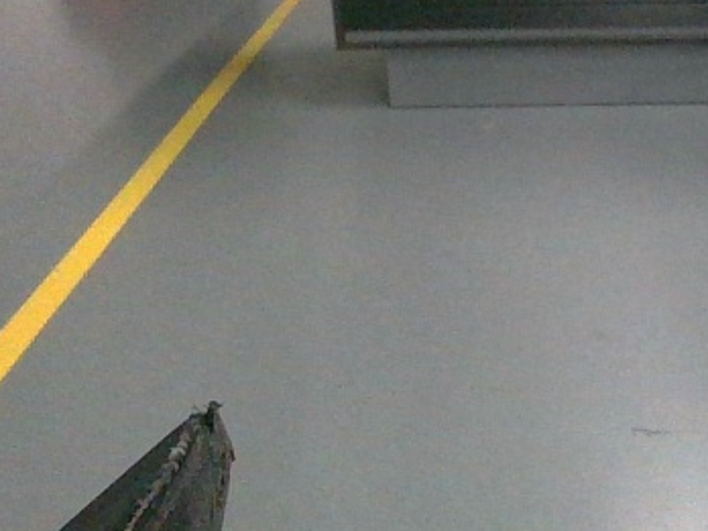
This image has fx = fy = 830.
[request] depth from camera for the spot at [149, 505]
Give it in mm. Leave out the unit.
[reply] 85
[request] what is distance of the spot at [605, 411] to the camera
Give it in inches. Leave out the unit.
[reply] 34.8
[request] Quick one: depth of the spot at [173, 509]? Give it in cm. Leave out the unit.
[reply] 8.7
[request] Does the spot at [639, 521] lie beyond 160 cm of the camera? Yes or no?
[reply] No
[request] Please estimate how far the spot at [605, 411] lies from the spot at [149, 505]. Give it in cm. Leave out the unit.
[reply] 86.5
